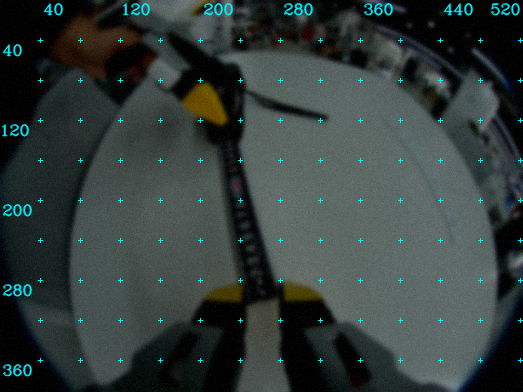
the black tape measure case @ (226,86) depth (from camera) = 15 cm.
